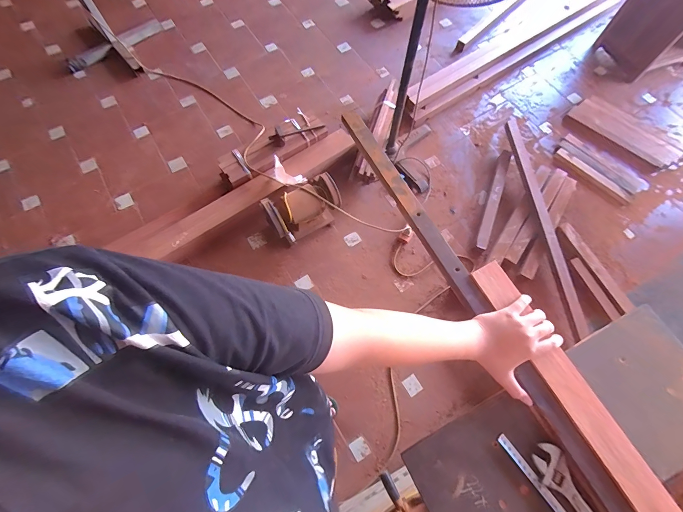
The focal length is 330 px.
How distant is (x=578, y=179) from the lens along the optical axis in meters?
1.670

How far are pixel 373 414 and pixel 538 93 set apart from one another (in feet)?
6.730

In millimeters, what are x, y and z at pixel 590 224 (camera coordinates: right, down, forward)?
(1249, -159, 1637)

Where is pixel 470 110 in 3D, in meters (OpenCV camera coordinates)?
(0.739, -0.834, 1.870)

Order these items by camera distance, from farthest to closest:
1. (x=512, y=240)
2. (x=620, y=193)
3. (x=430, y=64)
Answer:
(x=430, y=64)
(x=620, y=193)
(x=512, y=240)

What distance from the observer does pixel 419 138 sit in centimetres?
176.8

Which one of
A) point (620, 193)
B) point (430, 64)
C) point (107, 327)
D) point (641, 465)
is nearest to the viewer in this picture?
point (107, 327)

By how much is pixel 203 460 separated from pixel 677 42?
294.0cm

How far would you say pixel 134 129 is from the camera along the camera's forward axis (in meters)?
1.784

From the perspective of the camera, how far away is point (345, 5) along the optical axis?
227.1 centimetres

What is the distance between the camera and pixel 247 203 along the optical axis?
1.494m

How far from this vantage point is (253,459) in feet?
0.903

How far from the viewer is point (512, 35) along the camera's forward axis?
2177 mm

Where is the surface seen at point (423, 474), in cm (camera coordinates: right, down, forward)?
(12.0, 32.0, 47.8)

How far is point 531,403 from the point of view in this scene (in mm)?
496

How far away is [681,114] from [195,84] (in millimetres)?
2917

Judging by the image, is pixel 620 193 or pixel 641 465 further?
pixel 620 193

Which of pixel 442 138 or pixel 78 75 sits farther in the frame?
pixel 78 75

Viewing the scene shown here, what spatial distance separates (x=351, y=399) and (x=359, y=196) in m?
0.933

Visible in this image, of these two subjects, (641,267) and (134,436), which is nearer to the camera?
(134,436)

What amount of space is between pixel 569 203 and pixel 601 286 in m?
0.474

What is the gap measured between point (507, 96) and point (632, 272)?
116.4 cm

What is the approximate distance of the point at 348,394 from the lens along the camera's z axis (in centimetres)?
128.5
